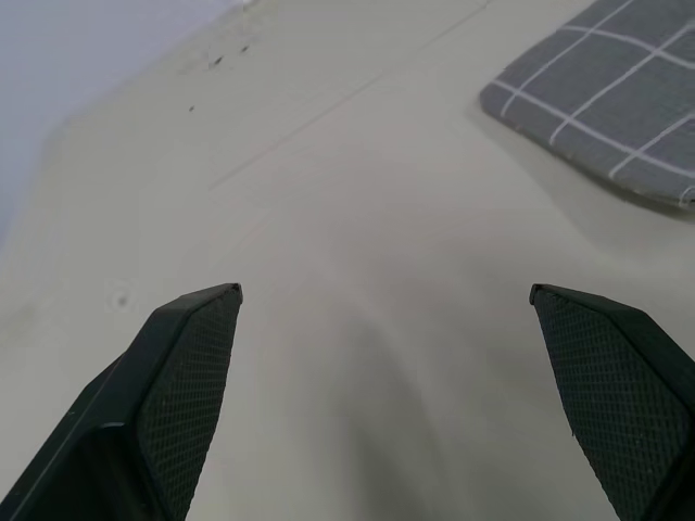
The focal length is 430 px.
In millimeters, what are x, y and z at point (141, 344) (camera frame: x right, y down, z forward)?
(-32, 13, 67)

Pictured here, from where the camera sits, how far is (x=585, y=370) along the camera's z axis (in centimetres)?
8.0

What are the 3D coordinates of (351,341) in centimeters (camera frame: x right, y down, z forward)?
(0.2, 3.0, 16.0)

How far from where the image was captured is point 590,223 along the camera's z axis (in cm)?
15.2

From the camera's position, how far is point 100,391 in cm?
6.0

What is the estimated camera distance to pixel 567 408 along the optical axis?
8.7cm

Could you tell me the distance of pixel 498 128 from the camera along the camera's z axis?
20.4cm

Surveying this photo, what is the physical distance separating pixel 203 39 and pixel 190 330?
0.60 metres

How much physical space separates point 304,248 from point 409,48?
17.4 cm

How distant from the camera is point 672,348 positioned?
0.218 ft

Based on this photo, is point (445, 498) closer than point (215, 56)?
Yes

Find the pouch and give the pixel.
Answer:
[614, 98]

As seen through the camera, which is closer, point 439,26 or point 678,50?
point 678,50

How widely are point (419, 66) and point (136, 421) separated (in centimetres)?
26.9

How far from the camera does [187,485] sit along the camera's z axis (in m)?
0.07

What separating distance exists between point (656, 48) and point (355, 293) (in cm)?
16.0

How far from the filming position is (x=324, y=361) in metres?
0.16
